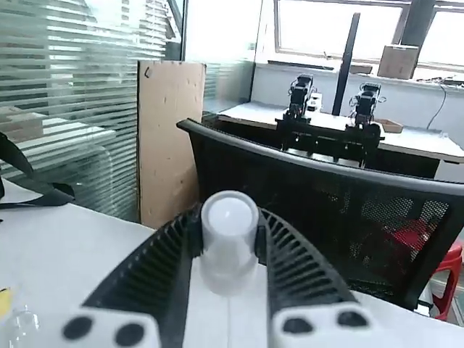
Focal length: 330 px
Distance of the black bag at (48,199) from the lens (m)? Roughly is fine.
0.7
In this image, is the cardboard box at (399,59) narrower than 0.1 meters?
No
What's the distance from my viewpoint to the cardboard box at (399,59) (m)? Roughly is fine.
2.5
